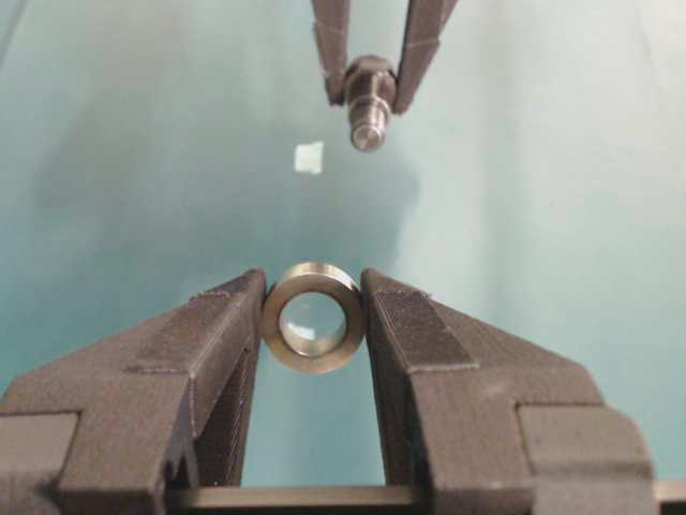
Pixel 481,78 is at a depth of 0.32 m.
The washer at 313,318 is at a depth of 0.26 m.
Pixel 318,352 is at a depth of 0.16 m.
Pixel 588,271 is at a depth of 0.28 m.
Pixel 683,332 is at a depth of 0.27 m.
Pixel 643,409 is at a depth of 0.26 m.
